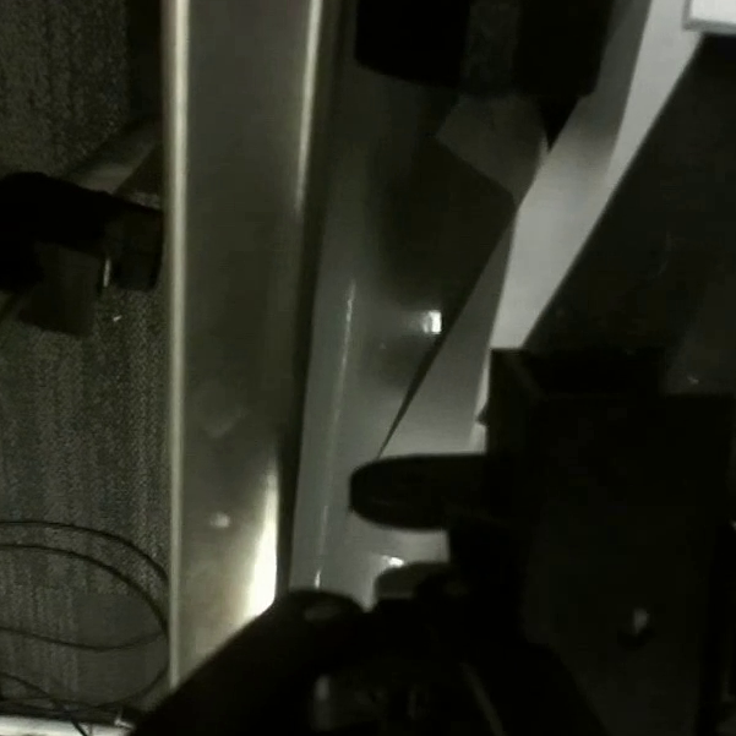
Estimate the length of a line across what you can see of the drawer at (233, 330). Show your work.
Real span ≈ 1.7 cm
Endpoints: (169, 330), (304, 330)
Apparent span = 304 - 169 = 135 px
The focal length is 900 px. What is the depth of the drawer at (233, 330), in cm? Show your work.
Depth = focal length * real span / apparent span = 900 * 1.7 / 135 = 11.3 cm
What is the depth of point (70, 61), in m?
0.827
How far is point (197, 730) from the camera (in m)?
0.096
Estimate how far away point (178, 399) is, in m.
0.120
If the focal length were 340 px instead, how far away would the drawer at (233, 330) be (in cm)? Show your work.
Depth = focal length * real span / apparent span = 340 * 1.7 / 135 = 4.3 cm
